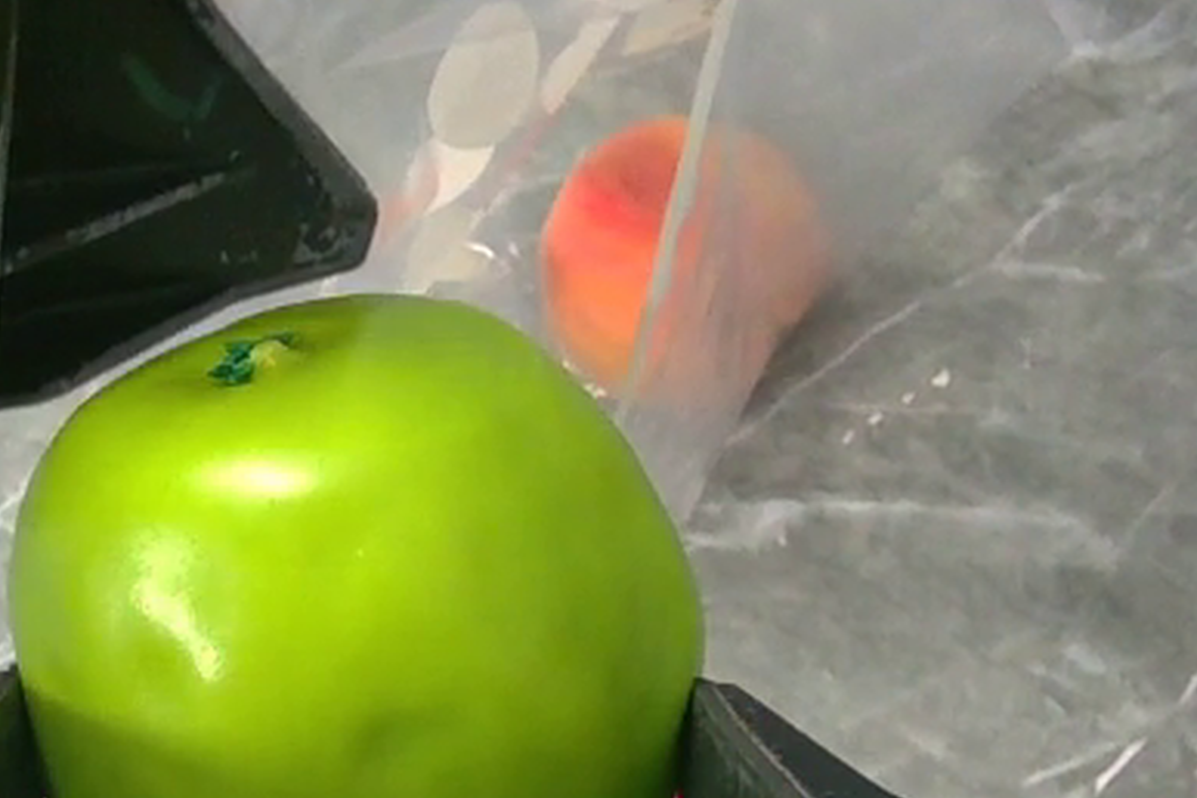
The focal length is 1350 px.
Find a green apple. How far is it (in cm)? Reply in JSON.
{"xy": [357, 595], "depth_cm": 11.9}
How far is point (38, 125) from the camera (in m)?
0.166
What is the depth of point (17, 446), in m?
0.554
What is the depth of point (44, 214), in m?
0.173
